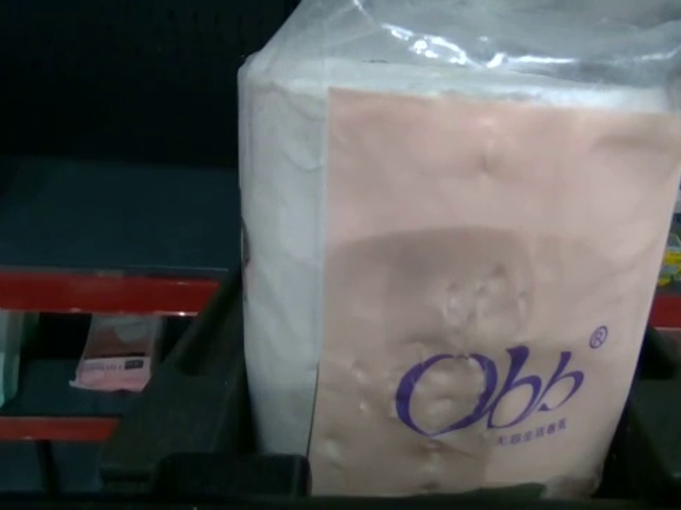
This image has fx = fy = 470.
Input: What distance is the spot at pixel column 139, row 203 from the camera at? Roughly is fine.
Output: Close to 48 centimetres.
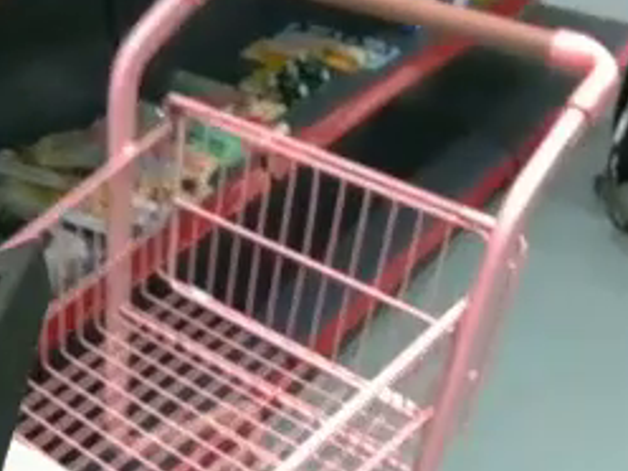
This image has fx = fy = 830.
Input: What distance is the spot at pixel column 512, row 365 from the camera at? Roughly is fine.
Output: Close to 155 centimetres.
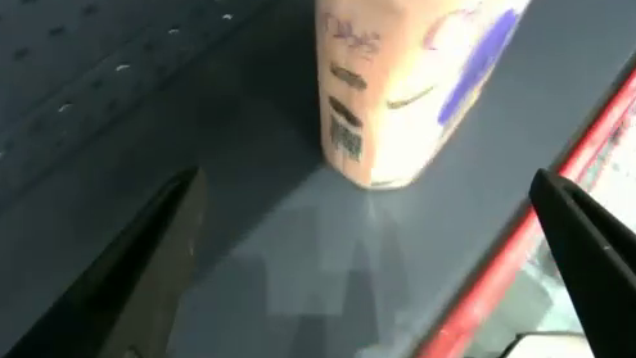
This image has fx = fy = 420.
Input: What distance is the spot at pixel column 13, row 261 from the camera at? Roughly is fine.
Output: Close to 31 centimetres.
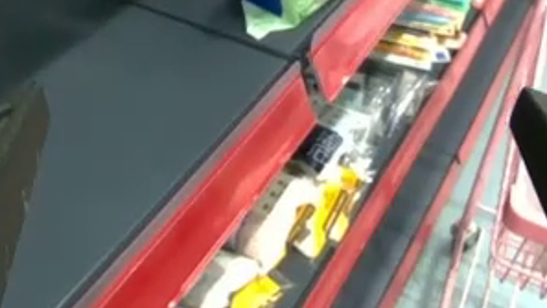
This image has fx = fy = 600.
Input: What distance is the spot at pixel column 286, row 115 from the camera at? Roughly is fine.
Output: Close to 40 centimetres.
